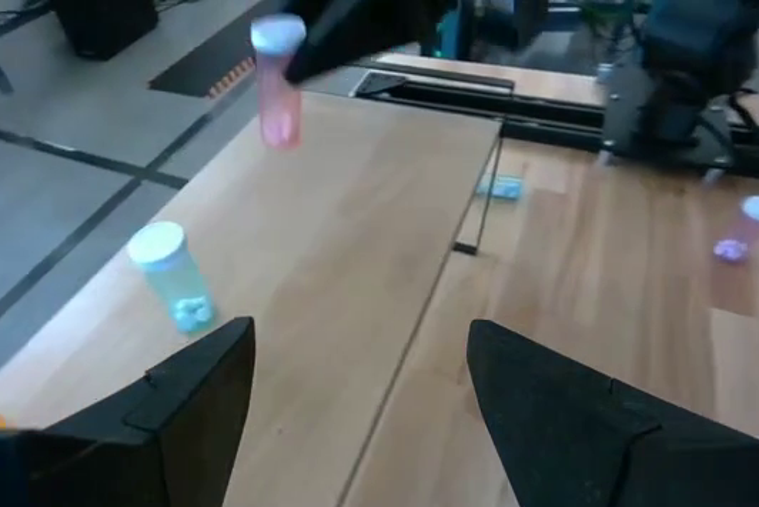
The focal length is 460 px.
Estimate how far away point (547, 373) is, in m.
0.077
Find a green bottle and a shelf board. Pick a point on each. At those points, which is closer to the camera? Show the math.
Green bottle: pixel (173, 274), depth ≈ 22.0 cm
Shelf board: pixel (340, 257), depth ≈ 27.7 cm
Compare the depths: 22.0 < 27.7
Closer: green bottle
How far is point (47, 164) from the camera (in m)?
2.220
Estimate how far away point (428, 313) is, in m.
0.424
